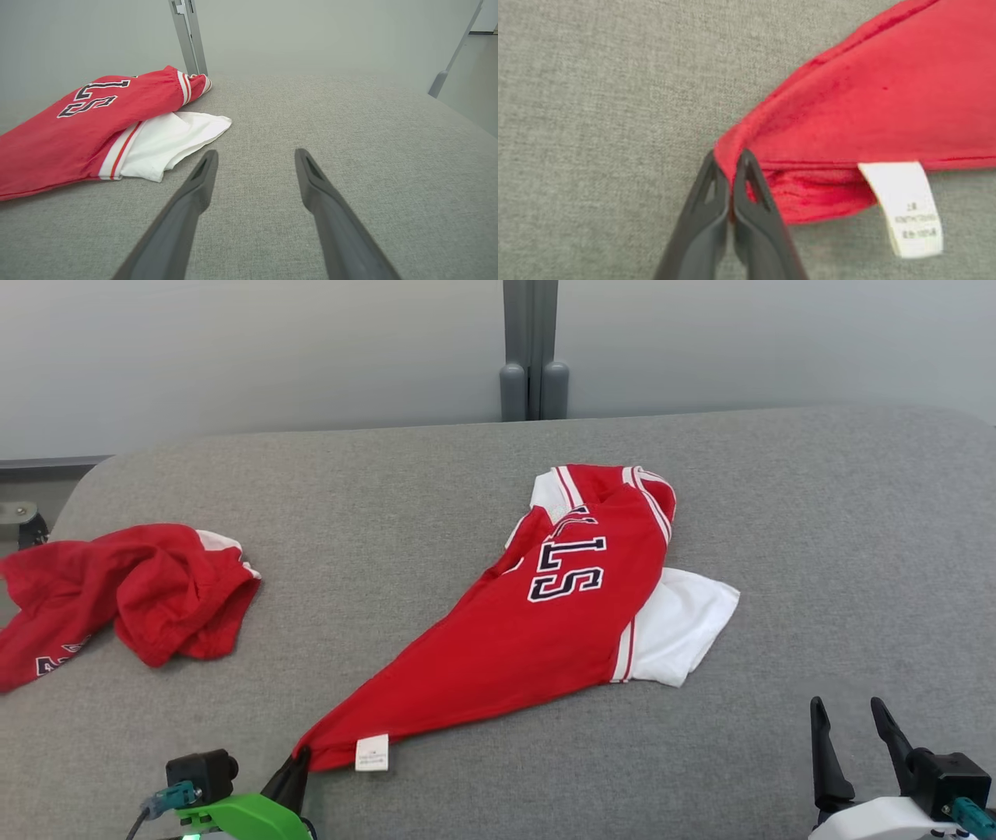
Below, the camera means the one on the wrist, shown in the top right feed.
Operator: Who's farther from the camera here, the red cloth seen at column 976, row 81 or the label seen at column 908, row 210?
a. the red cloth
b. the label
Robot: a
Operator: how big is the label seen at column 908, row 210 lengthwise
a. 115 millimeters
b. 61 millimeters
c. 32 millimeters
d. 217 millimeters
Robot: c
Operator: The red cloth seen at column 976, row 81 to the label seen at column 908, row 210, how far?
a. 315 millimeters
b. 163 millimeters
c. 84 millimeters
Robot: c
